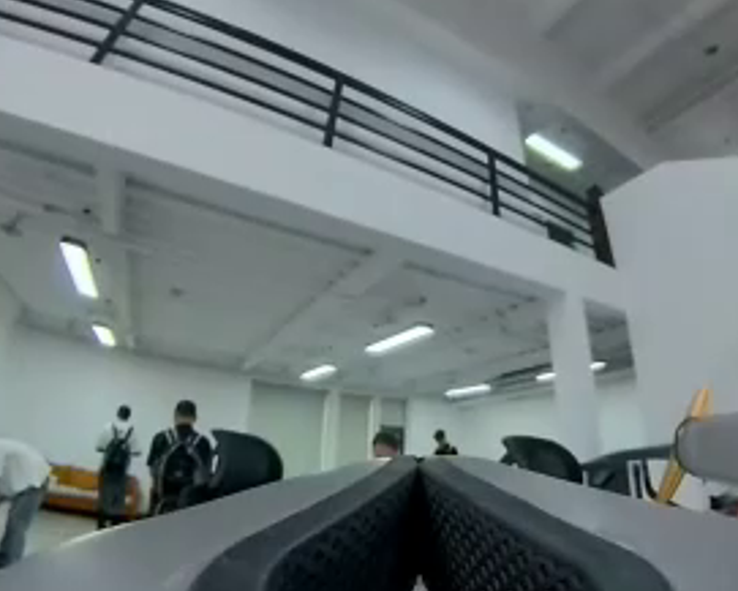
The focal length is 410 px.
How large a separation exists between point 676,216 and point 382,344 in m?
3.157

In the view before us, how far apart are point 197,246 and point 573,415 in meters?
3.143

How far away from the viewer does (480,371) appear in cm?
624.3

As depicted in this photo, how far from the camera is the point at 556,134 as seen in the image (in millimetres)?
5327

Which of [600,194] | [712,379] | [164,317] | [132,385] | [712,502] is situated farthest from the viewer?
[132,385]

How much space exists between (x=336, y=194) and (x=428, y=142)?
1.249m

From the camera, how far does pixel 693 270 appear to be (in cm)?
285.5

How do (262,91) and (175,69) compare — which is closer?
(175,69)

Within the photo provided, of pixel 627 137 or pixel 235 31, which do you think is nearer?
pixel 235 31

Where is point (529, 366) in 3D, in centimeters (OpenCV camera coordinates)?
(242.8, 111.4, 597.5)

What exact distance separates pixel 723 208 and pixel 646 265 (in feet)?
2.811

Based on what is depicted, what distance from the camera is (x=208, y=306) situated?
166.93 inches

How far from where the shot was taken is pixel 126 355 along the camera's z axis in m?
5.765

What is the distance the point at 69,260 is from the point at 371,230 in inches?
90.45

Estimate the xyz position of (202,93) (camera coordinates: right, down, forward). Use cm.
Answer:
(-103.6, -120.9, 226.9)

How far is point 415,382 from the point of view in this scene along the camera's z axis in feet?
22.470

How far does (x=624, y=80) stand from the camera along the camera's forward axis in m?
4.913

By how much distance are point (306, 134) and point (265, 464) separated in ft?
6.958

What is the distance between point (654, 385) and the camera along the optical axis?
3026mm

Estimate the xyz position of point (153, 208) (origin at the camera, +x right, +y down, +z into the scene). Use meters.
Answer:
(-1.500, -0.581, 2.673)

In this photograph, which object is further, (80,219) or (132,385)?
(132,385)

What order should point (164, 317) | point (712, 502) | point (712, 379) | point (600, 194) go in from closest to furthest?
point (712, 502) → point (712, 379) → point (600, 194) → point (164, 317)

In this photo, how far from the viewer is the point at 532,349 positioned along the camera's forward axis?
17.245ft
